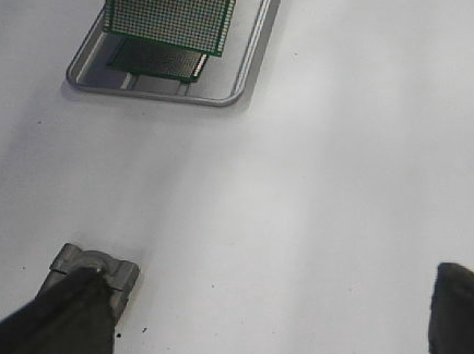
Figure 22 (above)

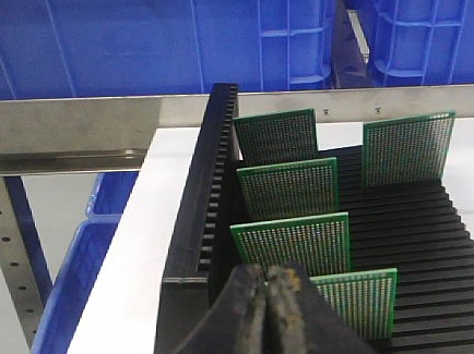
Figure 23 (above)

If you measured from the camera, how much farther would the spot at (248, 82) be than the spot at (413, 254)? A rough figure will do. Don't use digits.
Twenty-five centimetres
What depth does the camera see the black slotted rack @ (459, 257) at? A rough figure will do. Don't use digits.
Thirty-three centimetres
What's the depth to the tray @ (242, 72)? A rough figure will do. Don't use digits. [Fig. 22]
Forty-three centimetres
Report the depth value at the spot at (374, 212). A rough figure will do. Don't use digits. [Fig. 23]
Thirty-eight centimetres
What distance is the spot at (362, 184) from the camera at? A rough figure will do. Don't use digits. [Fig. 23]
Forty-one centimetres
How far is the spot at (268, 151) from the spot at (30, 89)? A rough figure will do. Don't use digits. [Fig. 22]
Twenty-one centimetres
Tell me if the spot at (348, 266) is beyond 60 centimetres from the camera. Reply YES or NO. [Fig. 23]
NO
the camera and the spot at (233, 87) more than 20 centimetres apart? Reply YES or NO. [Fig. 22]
YES
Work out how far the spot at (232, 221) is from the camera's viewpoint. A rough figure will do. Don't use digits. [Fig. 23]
Thirty-two centimetres
